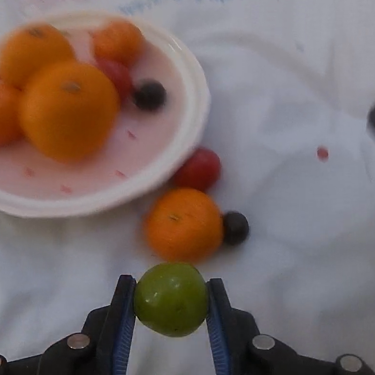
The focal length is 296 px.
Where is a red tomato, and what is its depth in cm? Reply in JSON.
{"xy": [198, 168], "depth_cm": 18.0}
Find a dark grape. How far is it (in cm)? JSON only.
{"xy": [235, 227], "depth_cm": 17.4}
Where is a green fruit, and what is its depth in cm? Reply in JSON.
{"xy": [171, 306], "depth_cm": 10.6}
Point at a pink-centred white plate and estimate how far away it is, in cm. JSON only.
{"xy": [168, 172], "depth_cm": 17.0}
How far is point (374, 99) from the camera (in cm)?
23.8
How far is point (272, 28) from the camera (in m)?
0.249
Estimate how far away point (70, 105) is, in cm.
15.0
